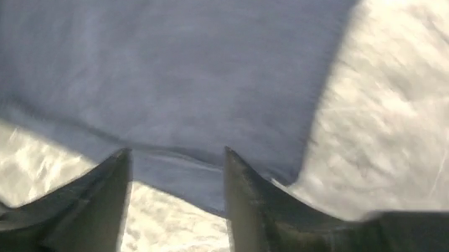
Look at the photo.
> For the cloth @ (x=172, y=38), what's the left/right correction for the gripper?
0.7 cm left
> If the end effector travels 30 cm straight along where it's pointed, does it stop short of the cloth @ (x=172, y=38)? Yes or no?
No
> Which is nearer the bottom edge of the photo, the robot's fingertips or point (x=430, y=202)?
Point (x=430, y=202)
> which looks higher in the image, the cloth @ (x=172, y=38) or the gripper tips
The cloth @ (x=172, y=38)
